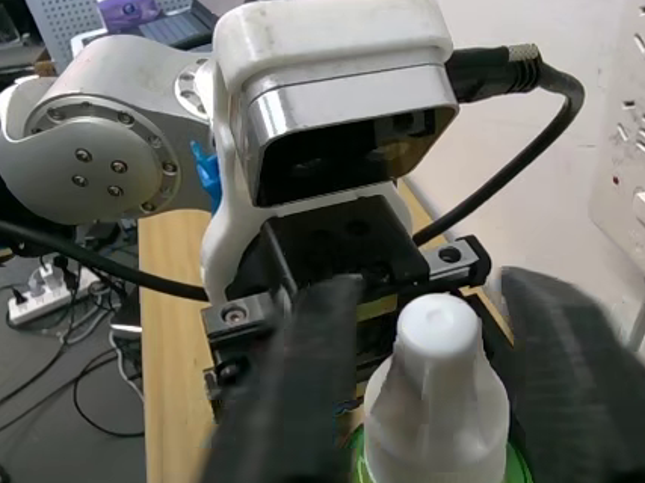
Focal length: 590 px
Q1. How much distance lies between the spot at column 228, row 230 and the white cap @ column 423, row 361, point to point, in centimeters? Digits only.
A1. 9.5

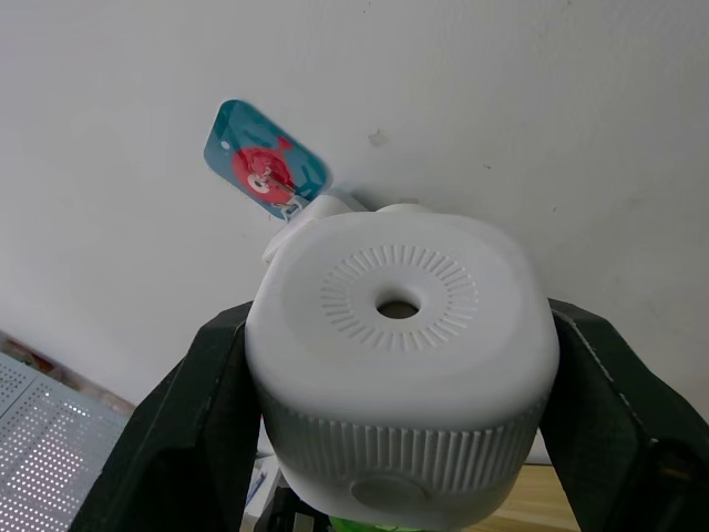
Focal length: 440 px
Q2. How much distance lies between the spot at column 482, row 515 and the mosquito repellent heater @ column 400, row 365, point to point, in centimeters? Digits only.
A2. 3.7

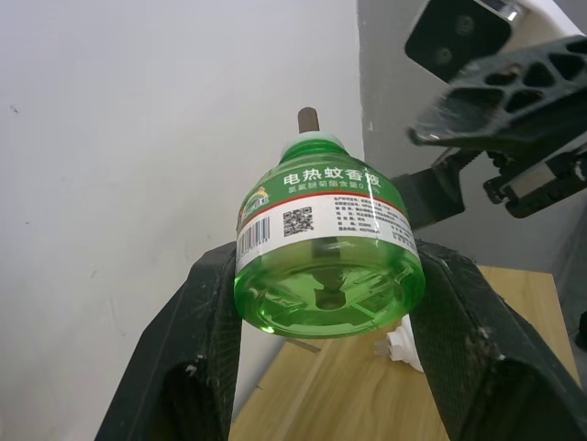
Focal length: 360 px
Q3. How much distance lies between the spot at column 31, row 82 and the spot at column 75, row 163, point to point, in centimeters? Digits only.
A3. 4.6

